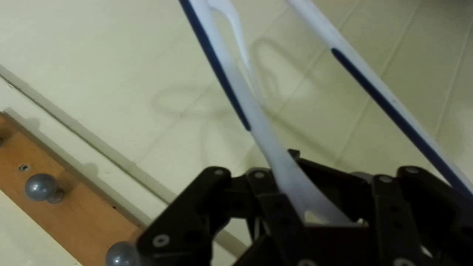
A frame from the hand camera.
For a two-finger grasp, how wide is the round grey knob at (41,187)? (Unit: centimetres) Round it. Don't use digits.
Two centimetres.
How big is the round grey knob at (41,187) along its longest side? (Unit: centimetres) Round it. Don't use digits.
Three centimetres.
